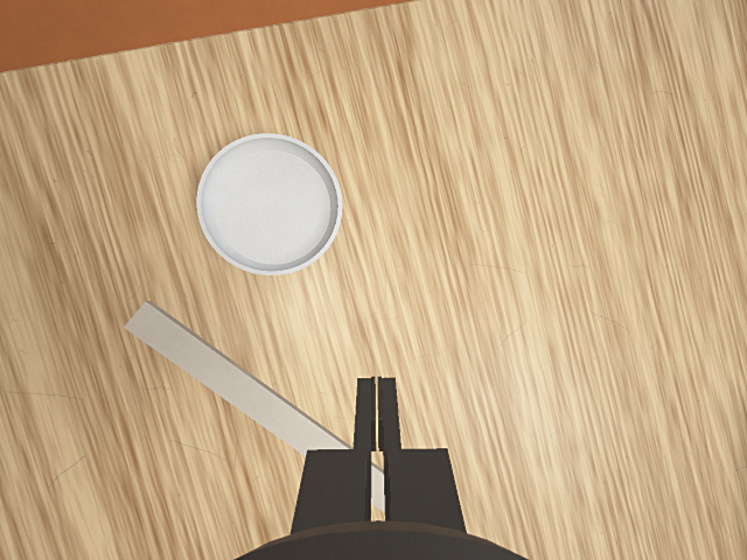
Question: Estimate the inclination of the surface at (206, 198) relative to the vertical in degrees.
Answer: about 26°

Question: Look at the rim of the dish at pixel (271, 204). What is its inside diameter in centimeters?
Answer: about 5.9 cm

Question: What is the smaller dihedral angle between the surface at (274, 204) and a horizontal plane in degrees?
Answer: about 0°

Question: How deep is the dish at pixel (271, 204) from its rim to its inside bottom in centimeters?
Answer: about 0.7 cm

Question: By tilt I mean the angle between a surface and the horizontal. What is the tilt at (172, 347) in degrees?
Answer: about 0°

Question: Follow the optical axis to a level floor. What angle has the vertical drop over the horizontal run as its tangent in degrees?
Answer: about 82°

